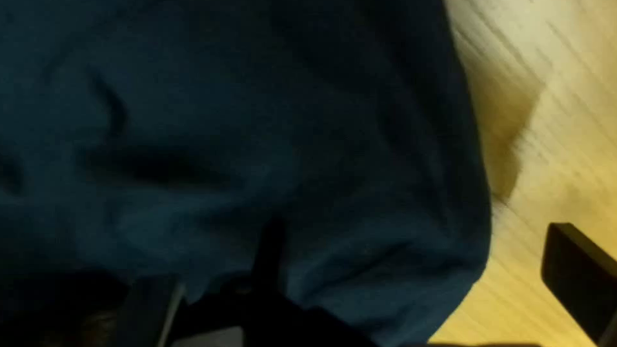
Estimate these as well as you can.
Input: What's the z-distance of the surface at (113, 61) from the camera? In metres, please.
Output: About 0.145 metres from the camera.
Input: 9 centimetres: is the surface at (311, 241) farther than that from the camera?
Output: Yes
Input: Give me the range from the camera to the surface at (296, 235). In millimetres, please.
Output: It's 169 millimetres away.
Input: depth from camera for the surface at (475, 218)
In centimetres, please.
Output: 16.5 centimetres or so.
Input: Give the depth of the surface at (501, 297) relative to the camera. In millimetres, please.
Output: 200 millimetres.
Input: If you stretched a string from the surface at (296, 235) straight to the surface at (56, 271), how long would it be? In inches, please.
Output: Around 3.5 inches.
